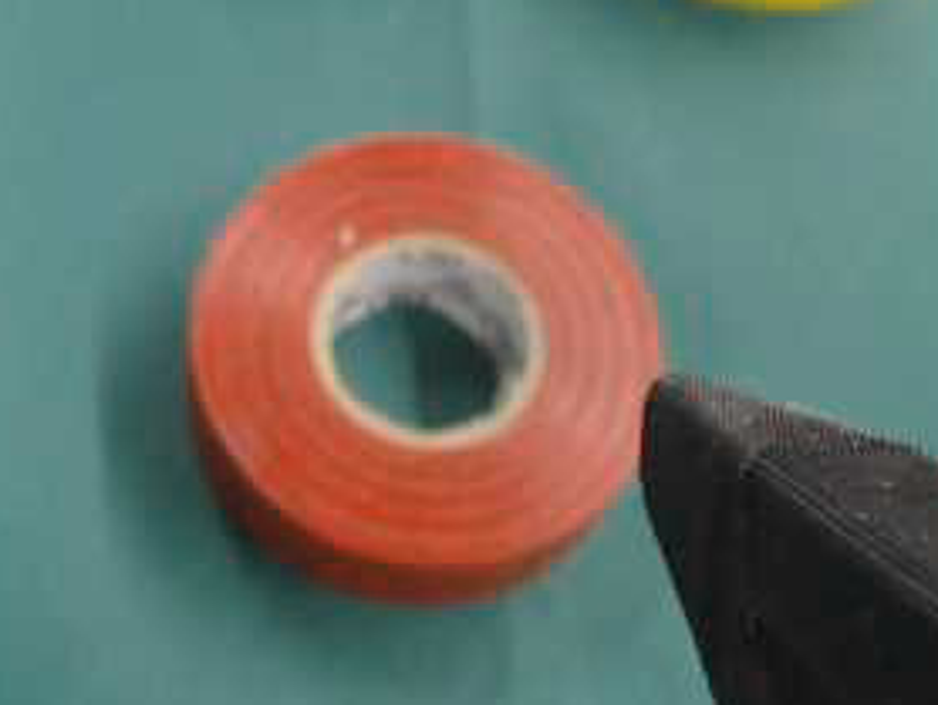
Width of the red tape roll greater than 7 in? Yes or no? No
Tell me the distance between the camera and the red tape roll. Approximately 12.5 in
